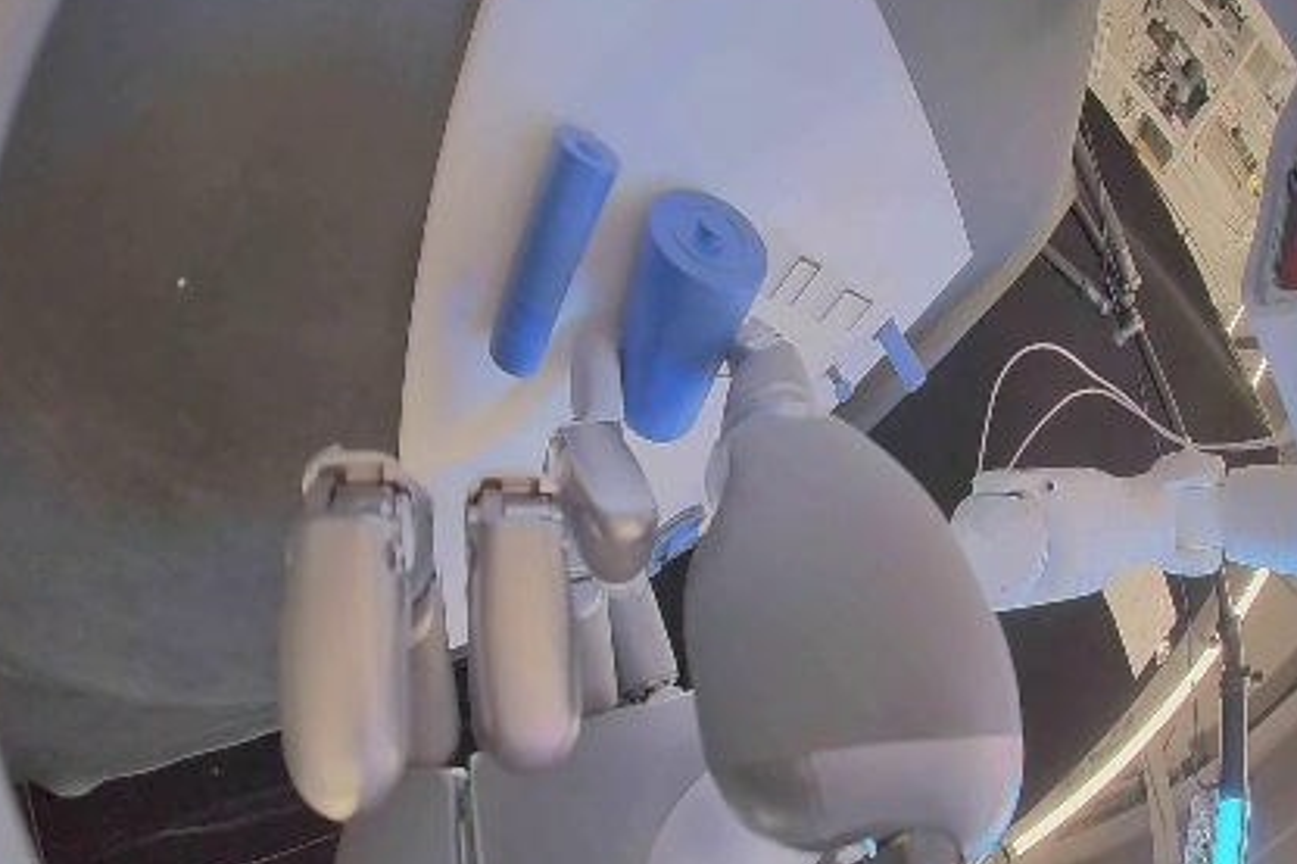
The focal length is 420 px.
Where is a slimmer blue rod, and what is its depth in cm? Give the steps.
Pixel: (553, 251)
Endpoints: (511, 375), (591, 135)
Apparent span = √((591 − 511)² + (375 − 135)²) = 253 px
Physical span ≈ 5.0 cm
Distance from the camera = focal length × physical span ÷ apparent span = 420 × 5.0 ÷ 253 = 8.3 cm
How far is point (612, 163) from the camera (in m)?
0.077
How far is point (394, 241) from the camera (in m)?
0.074
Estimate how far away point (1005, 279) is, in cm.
48.6
